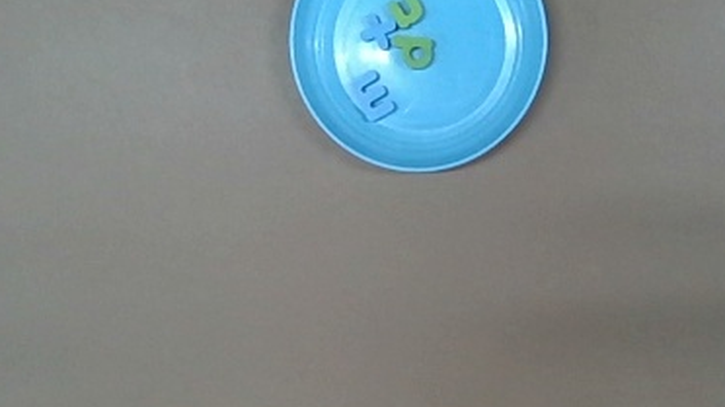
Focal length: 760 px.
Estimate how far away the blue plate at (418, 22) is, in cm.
59.3
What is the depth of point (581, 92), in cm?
60.9
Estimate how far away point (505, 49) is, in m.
0.601
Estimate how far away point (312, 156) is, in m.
0.626
